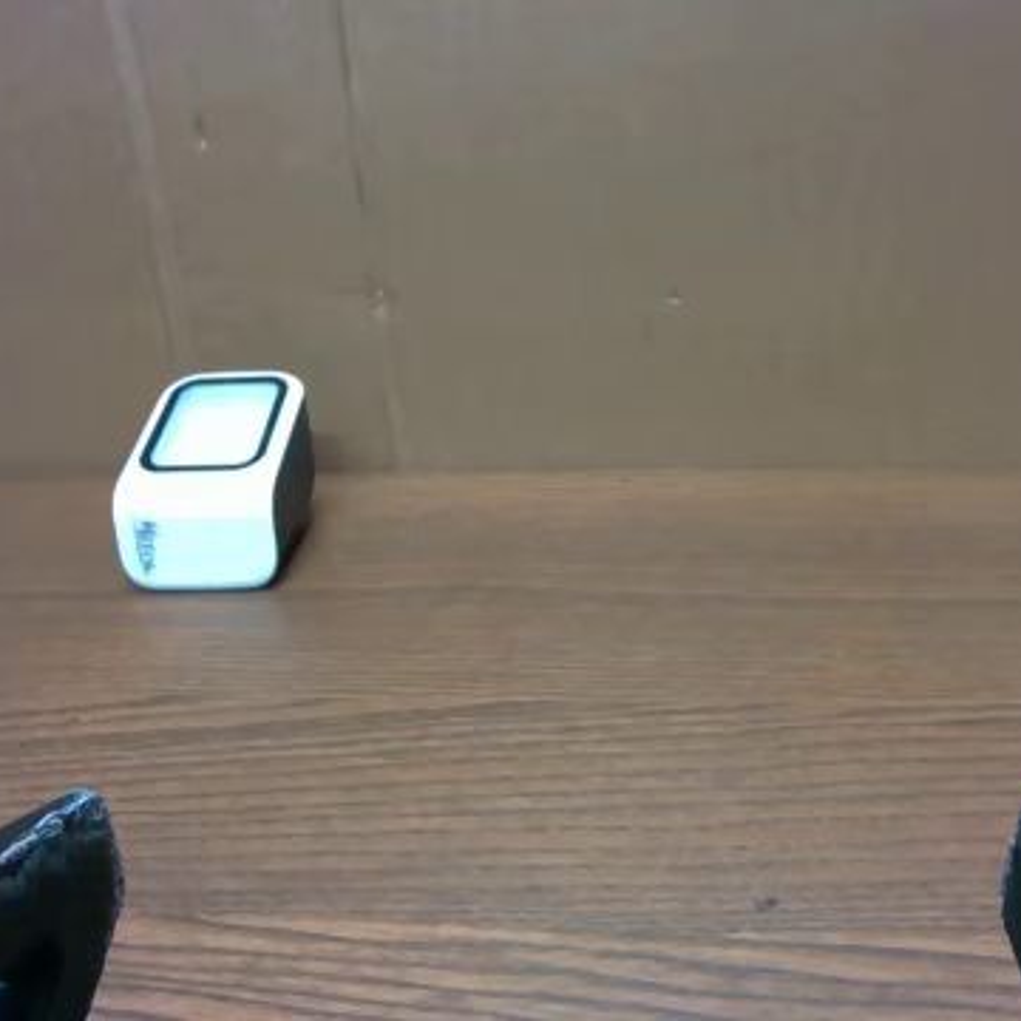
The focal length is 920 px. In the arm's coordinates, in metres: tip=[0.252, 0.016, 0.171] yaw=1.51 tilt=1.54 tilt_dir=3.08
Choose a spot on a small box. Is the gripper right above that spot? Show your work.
Small box: pixel (214, 483)
Where the gripper would land: below the picture
Offset right in the picture ≈ -0.194 m
Offset up in the picture ≈ 0.380 m
Picture right, in the arm's axes = (cos(yaw), sin(yaw)) = (cos(1.51), sin(1.51)) = (0.061, 0.998)
Picture up, in the arm's axes = (-sin(yaw), cos(yaw)) = (-0.998, 0.061)
Move = offset right × picture right + offset up × picture up = -0.194 × (0.061, 0.998) + 0.380 × (-0.998, 0.061) = (-0.391, -0.170) m
Target = tip + move = (0.252, 0.016) + (-0.391, -0.170) = (-0.139, -0.154) m
Length of the move = √((-0.391)² + (-0.170)²) = 0.426 m
Lined up (within 0.02 m)? 0.426 ≥ 0.02, so no
